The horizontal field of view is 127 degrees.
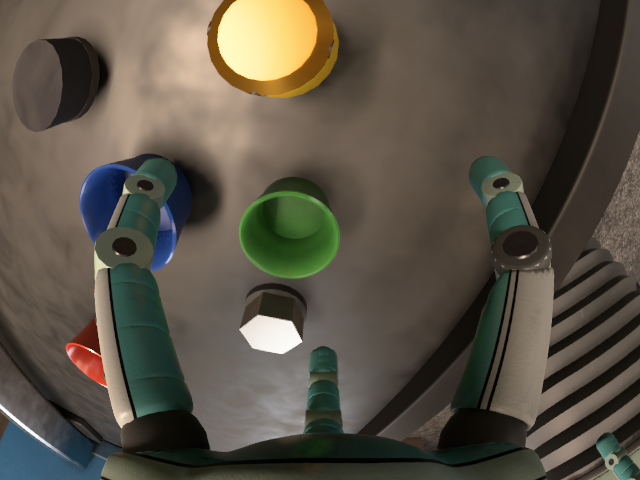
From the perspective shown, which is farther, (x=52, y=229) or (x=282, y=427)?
(x=282, y=427)

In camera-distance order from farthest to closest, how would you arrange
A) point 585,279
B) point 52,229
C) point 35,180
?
point 585,279 → point 52,229 → point 35,180

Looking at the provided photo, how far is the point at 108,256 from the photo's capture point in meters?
0.061

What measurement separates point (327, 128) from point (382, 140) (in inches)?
1.41

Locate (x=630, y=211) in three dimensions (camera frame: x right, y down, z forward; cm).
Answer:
(191.5, -17.6, 103.8)

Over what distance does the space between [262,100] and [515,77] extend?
171 millimetres

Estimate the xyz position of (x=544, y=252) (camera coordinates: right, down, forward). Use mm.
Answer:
(57, 3, 58)

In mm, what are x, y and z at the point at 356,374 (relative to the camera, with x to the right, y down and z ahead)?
(43, 157, 313)

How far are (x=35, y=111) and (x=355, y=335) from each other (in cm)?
33.2

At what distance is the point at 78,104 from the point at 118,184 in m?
0.070

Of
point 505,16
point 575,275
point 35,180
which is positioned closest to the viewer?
point 505,16

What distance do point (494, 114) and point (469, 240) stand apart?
0.101m

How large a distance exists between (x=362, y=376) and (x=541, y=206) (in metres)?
0.263

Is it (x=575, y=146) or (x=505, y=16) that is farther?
(x=575, y=146)

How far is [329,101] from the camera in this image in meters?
0.161

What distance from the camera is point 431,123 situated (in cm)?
16.6

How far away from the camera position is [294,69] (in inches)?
3.53

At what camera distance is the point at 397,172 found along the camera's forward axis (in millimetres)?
185

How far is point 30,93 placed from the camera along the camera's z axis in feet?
0.351

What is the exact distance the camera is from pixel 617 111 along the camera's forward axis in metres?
0.113

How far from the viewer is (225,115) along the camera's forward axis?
6.48 inches

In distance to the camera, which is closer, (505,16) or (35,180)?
(505,16)

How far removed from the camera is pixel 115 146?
0.560ft
